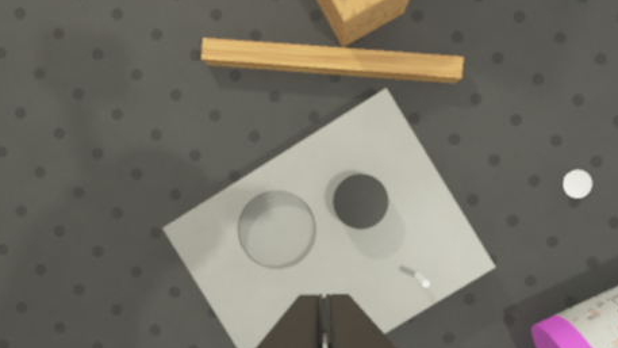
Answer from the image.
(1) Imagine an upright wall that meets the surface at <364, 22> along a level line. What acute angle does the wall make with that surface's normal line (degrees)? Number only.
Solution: 90
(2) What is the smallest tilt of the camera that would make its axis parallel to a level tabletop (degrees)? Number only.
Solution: 86
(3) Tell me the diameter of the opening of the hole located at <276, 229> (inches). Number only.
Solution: 2.0
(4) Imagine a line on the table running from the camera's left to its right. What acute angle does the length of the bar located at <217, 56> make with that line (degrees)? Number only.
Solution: 5
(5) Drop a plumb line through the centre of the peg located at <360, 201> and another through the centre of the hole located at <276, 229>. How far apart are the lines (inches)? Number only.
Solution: 2.2
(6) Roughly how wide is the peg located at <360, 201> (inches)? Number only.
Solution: 1.3
